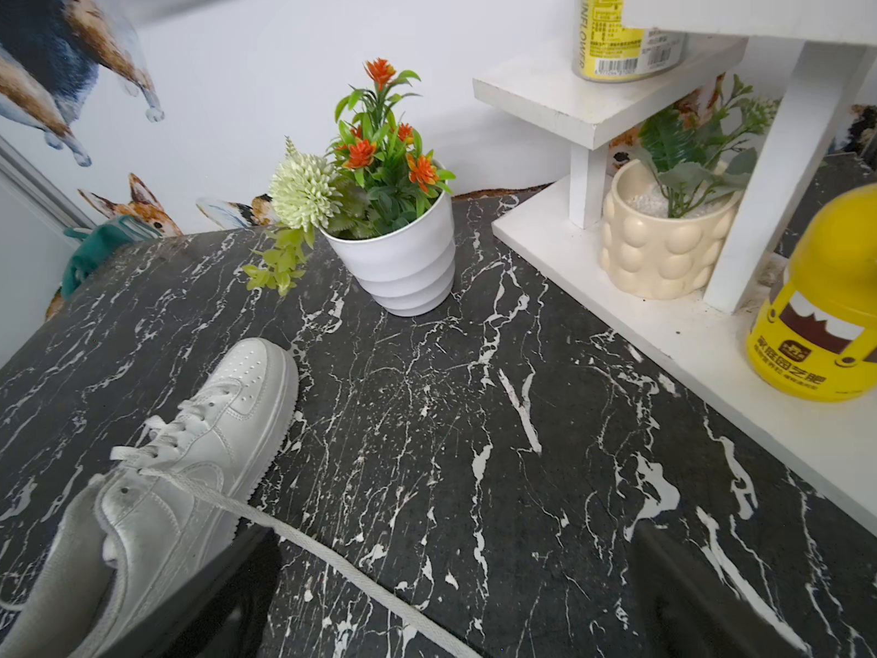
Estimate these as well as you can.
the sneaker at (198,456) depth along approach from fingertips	0.15 m
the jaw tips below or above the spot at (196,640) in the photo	above
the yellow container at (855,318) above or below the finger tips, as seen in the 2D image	above
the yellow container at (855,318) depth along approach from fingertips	0.12 m
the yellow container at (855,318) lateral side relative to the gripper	right
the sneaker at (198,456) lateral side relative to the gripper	left
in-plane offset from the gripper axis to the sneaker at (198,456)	left 0.20 m, down 0.12 m
